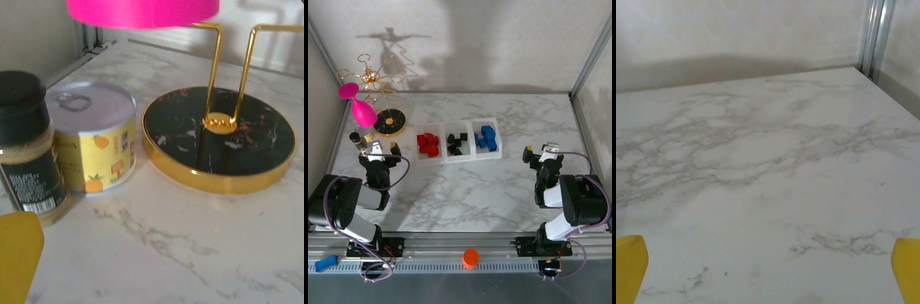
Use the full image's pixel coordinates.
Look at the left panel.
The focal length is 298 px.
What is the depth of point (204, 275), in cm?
19.6
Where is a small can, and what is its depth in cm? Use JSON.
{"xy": [94, 134], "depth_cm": 20.6}
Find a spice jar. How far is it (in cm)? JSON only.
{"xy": [14, 142], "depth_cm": 16.1}
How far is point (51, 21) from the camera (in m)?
0.43
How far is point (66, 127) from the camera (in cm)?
20.5
